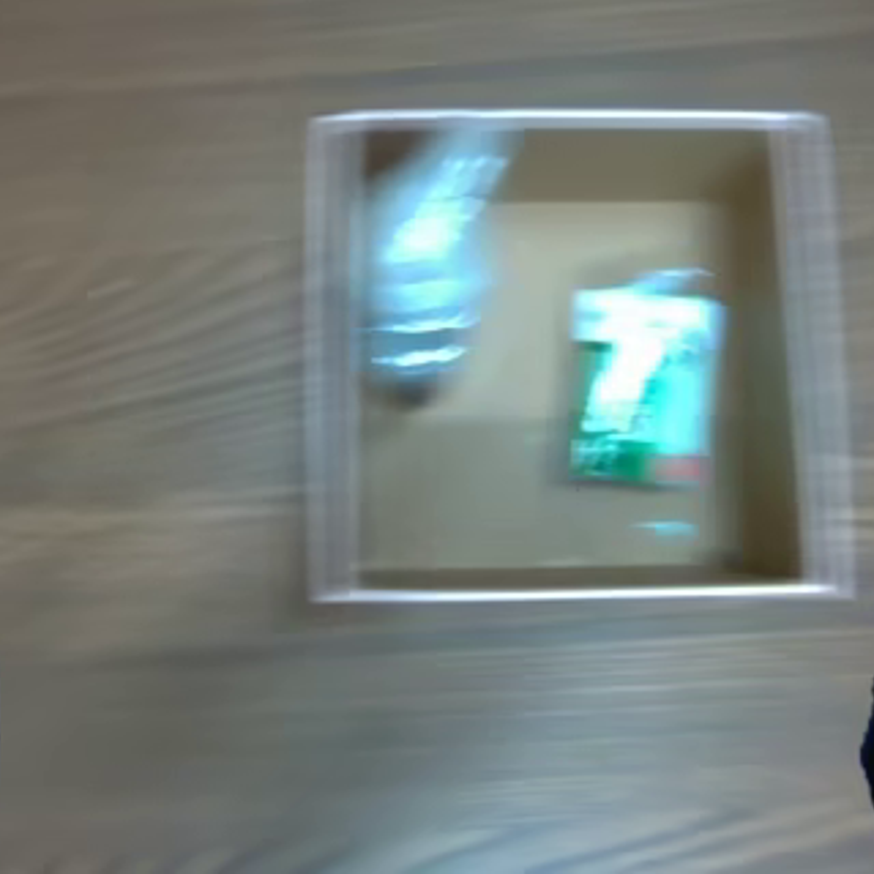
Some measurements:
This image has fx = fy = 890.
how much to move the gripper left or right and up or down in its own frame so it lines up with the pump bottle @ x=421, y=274 left by 0.6 centimetres, then down by 2.8 centimetres
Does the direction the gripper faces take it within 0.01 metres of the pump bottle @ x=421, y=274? no
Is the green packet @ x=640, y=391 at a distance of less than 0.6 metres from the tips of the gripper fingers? yes
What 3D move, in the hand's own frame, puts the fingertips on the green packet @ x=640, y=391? right by 9.1 centimetres, then down by 10.9 centimetres, then forward by 29.3 centimetres
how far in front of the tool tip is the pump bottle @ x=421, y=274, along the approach 21.9 centimetres
